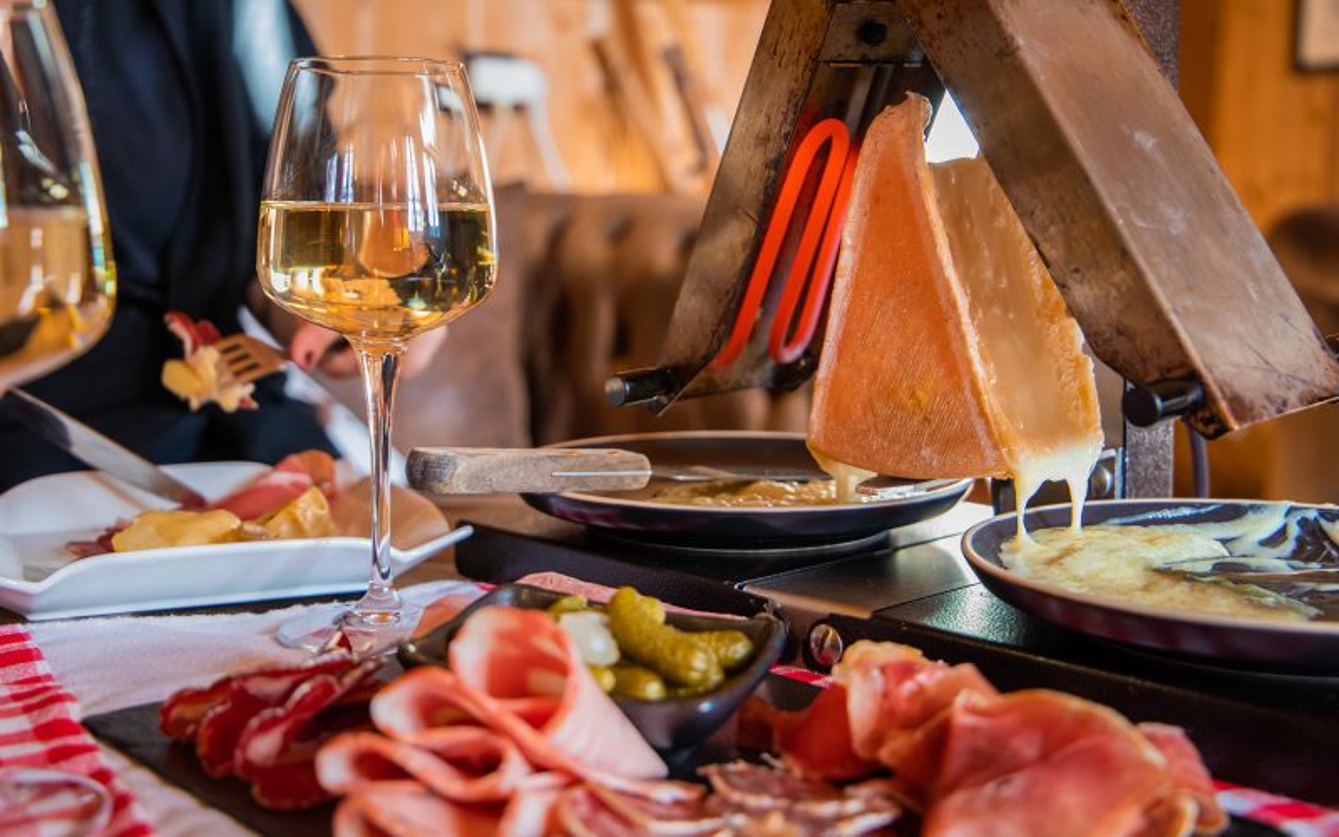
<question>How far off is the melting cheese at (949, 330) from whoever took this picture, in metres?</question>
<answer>0.792 m</answer>
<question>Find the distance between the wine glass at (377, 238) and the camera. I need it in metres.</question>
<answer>0.795 m</answer>
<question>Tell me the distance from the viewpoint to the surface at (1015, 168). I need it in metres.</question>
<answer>0.763 m</answer>
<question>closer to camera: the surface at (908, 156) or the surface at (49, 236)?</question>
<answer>the surface at (49, 236)</answer>
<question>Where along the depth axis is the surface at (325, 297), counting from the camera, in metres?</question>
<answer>0.803 m</answer>
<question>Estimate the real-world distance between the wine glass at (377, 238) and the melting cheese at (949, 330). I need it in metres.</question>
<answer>0.211 m</answer>
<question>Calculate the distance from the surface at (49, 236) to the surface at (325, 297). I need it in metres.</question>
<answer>0.180 m</answer>
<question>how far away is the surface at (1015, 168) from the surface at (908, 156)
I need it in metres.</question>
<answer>0.055 m</answer>
